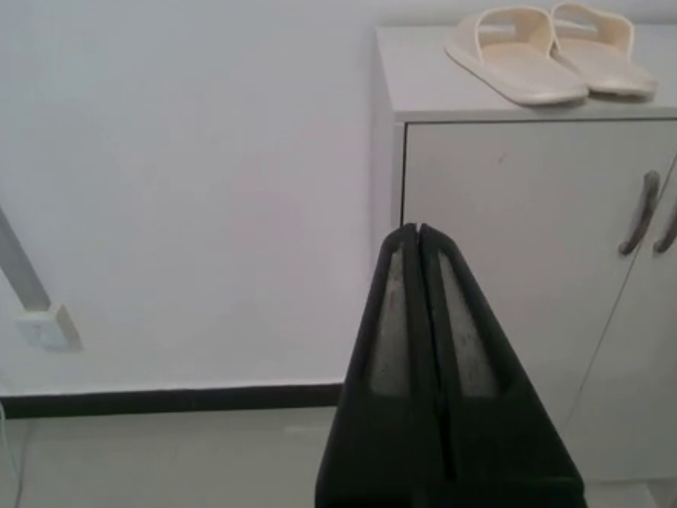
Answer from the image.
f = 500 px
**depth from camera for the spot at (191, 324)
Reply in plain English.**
In camera coordinates, the spot at (191, 324) has a depth of 840 mm.

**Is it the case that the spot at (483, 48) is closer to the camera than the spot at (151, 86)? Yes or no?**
Yes

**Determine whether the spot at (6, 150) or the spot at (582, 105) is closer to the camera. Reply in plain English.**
Between the spot at (6, 150) and the spot at (582, 105), the one that comes first in depth is the spot at (582, 105).

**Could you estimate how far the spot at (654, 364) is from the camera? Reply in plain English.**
The spot at (654, 364) has a depth from the camera of 557 mm.

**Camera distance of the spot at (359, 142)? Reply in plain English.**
Along the camera's viewing axis, the spot at (359, 142) is 655 mm out.

